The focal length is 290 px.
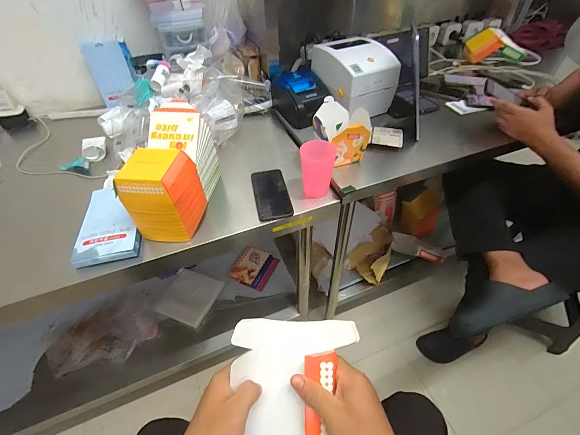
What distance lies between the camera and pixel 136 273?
3.833 feet

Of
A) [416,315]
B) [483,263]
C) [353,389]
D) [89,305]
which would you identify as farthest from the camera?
[416,315]

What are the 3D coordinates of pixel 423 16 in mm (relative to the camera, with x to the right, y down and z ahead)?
(621, -935, 1358)

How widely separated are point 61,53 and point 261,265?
3.370 ft

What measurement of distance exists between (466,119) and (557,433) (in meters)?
1.189

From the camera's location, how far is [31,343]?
1.048 meters

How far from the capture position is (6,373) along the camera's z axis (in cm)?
100.4

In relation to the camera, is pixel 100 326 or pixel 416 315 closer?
pixel 100 326

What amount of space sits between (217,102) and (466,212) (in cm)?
81.4

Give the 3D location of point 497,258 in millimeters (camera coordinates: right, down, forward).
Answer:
(564, 112, 792)

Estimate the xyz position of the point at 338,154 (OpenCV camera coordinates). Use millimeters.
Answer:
(113, -149, 687)

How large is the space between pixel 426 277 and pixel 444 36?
3.591 ft

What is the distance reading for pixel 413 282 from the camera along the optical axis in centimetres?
126.9

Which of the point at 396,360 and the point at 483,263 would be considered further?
the point at 396,360

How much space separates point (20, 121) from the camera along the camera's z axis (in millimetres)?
970

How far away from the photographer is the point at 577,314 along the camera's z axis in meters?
1.065

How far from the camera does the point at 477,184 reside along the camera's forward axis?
87.5cm

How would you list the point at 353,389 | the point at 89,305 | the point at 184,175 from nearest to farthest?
the point at 353,389
the point at 184,175
the point at 89,305

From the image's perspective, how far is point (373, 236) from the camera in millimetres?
1237

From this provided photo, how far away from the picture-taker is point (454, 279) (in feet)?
3.958

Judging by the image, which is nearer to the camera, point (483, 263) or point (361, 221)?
point (483, 263)

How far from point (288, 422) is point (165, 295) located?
93.4cm

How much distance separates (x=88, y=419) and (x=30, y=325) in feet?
1.305
